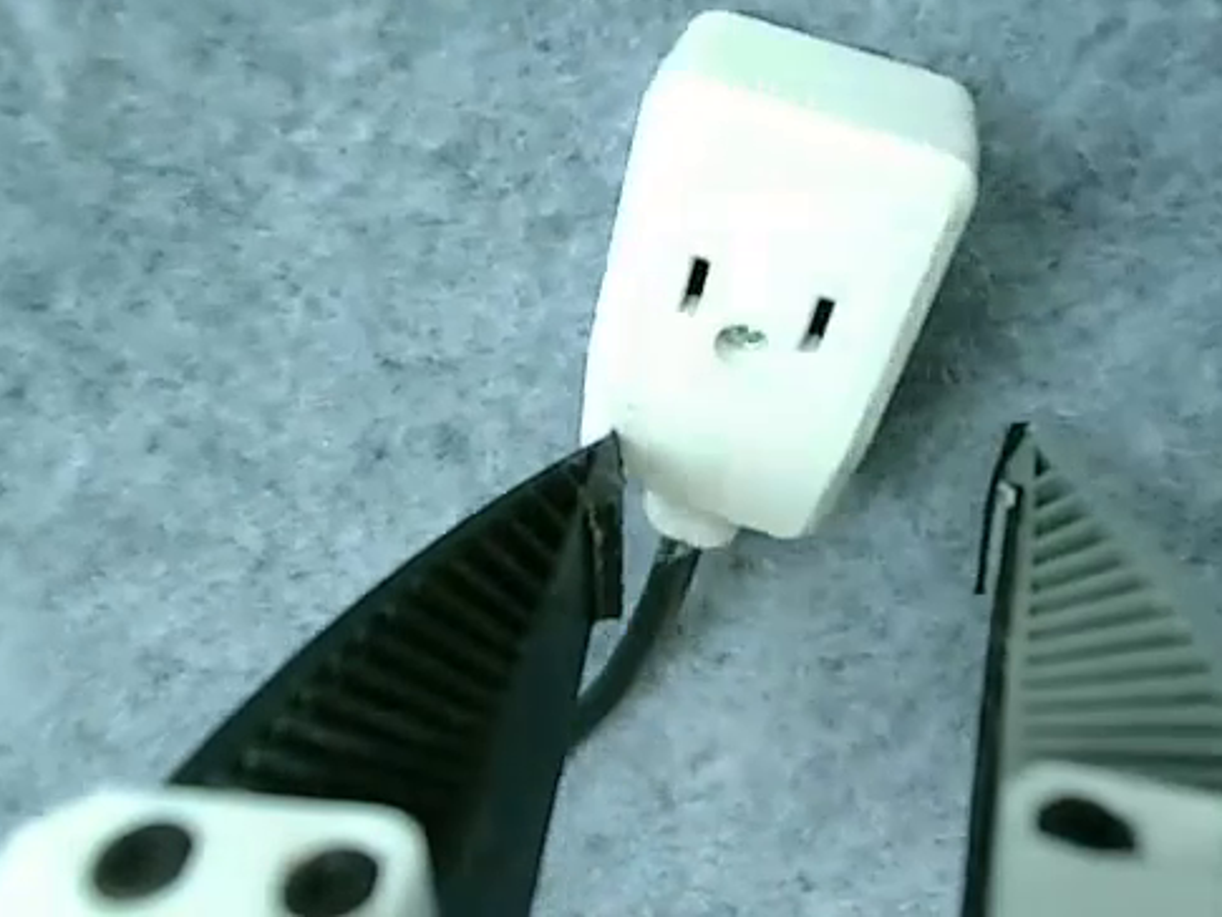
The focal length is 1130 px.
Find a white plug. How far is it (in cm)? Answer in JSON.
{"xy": [802, 172], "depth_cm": 10.3}
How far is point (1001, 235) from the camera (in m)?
0.125
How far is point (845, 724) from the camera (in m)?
0.170
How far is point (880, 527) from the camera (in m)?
0.149
